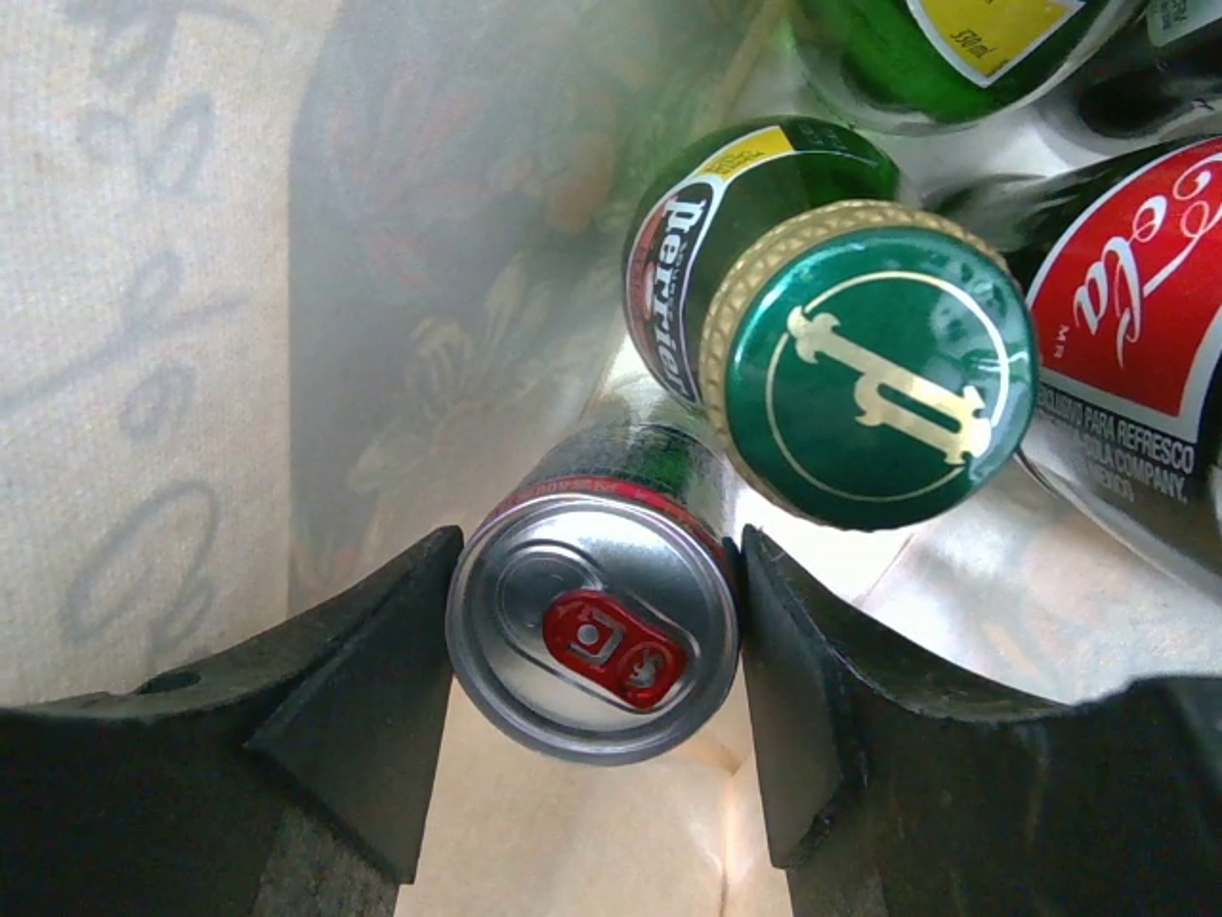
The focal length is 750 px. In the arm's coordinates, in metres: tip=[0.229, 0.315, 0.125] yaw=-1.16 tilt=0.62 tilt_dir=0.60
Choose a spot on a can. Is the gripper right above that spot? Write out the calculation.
Can: at (592, 616)
Where the gripper would land: (598, 547)
Error right in the picture ~ 0.003 m
Error up in the picture ~ -0.003 m
Picture right, in the arm's axes = (cos(yaw), sin(yaw)) = (cos(-1.16), sin(-1.16)) = (0.399, -0.917)
Picture up, in the arm's axes = (-sin(yaw), cos(yaw)) = (0.917, 0.399)
Move = error right * picture right + error up * picture up = 0.003 * (0.399, -0.917) + (-0.003) * (0.917, 0.399) = (-0.002, -0.004) m
Goal = tip + move = (0.229, 0.315) + (-0.002, -0.004) = (0.227, 0.311) m
Distance to move = sqrt((-0.002)**2 + (-0.004)**2) = 0.004 m
Lined up (within 0.02 m)? 0.004 < 0.02, so yes
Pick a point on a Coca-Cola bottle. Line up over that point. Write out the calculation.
Coca-Cola bottle: at (1110, 243)
Where the gripper would land: (598, 547)
Error right in the picture ~ 0.073 m
Error up in the picture ~ 0.058 m
Picture right, in the arm's axes = (cos(yaw), sin(yaw)) = (cos(-1.16), sin(-1.16)) = (0.399, -0.917)
Picture up, in the arm's axes = (-sin(yaw), cos(yaw)) = (0.917, 0.399)
Move = error right * picture right + error up * picture up = 0.073 * (0.399, -0.917) + 0.058 * (0.917, 0.399) = (0.082, -0.044) m
Goal = tip + move = (0.229, 0.315) + (0.082, -0.044) = (0.311, 0.271) m
Distance to move = sqrt(0.082**2 + (-0.044)**2) = 0.093 m
Lined up to begin with (within 0.02 m)? 0.093 >= 0.02, so no
